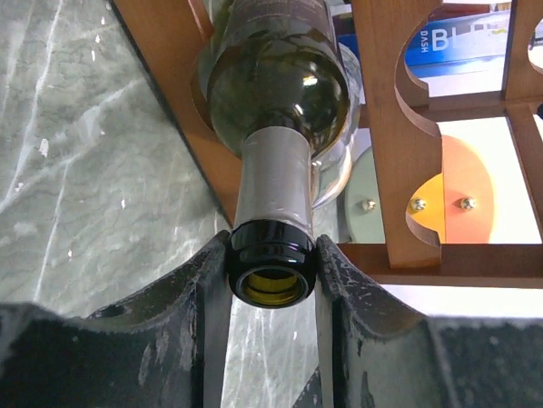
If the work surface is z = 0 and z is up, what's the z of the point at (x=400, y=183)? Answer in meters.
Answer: 0.129
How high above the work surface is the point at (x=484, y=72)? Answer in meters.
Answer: 0.230
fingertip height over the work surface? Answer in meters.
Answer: 0.088
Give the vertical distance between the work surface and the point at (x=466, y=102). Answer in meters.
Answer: 0.188
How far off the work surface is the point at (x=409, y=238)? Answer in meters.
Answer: 0.132
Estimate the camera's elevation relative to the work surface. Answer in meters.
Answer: 0.142
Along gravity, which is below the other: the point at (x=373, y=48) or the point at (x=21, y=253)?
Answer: point at (x=21, y=253)
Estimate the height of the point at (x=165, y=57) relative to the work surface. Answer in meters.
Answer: 0.017
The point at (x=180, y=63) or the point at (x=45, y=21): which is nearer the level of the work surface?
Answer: point at (x=45, y=21)
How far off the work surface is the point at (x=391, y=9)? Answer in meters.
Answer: 0.132
